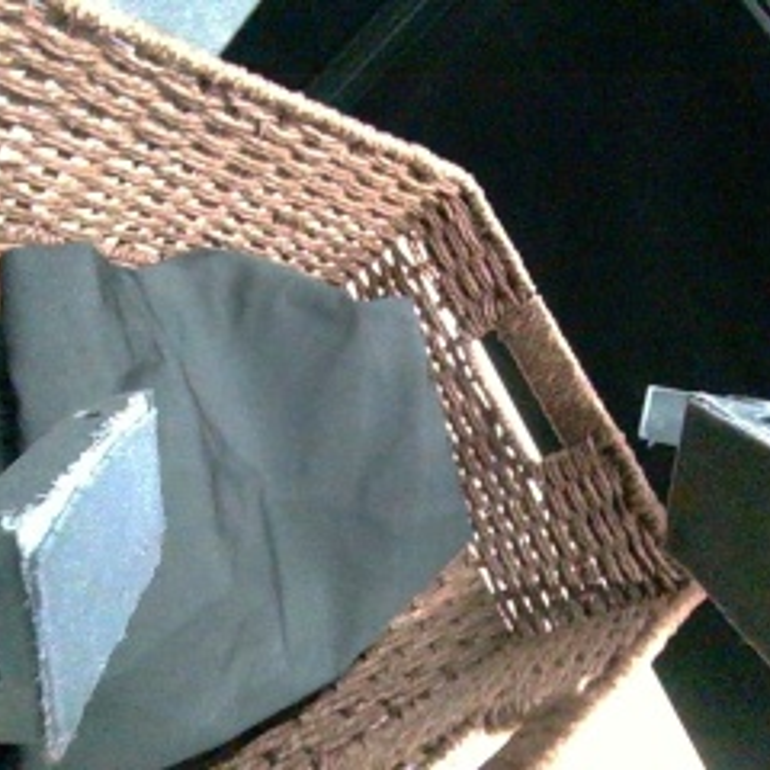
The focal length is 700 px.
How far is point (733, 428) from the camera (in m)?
0.09
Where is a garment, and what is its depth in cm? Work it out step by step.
Pixel: (312, 486)
Edge pixels: (211, 254), (276, 711)
Apparent span = √((276 - 211)² + (711 - 254)²) = 462 px
Actual span ≈ 19.1 cm
Distance = focal length · actual span / apparent span = 700 · 19.1 / 462 = 28.9 cm
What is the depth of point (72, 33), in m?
0.22
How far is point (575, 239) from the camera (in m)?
1.37
